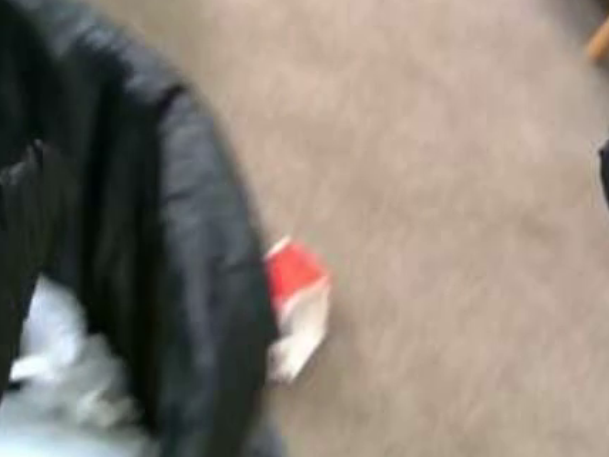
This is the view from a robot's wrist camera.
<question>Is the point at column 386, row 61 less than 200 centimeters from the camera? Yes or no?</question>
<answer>yes</answer>
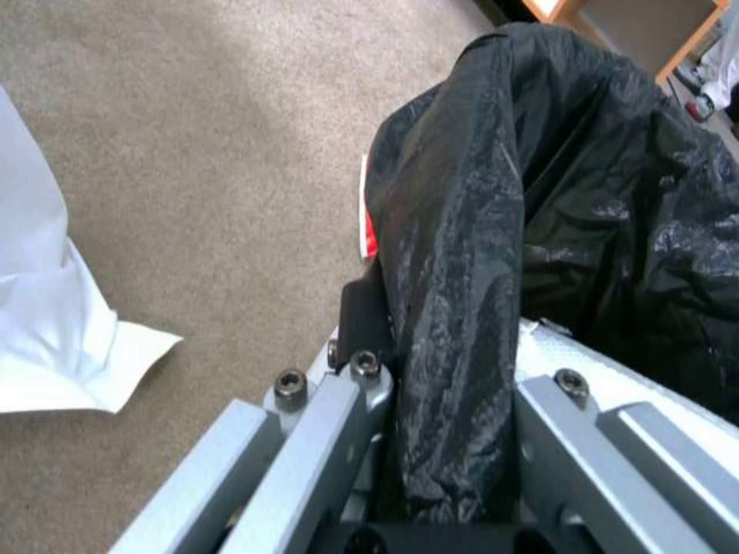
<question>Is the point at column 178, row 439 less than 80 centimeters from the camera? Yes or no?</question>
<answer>yes</answer>
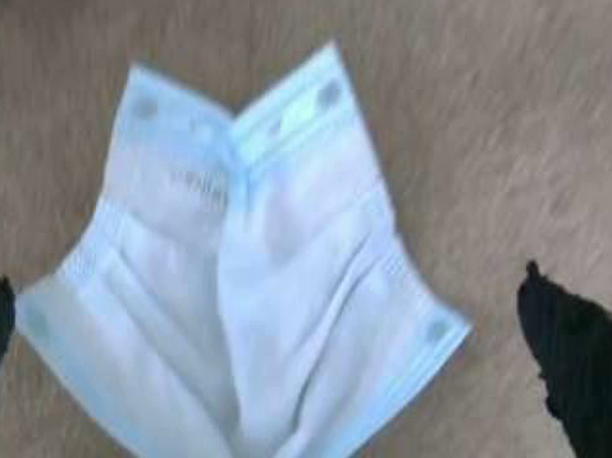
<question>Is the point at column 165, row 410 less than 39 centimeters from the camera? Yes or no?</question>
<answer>yes</answer>
